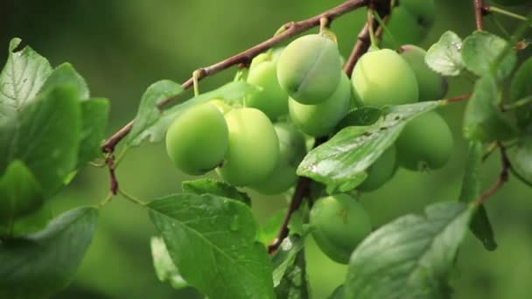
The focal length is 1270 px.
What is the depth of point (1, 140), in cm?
48.8
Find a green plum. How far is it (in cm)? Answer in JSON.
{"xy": [249, 148], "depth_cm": 56.9}
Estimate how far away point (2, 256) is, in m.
0.500
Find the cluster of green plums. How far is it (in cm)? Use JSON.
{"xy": [305, 116], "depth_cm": 59.1}
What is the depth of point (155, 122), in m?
0.529
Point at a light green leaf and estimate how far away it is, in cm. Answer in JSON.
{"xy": [357, 149], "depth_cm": 52.4}
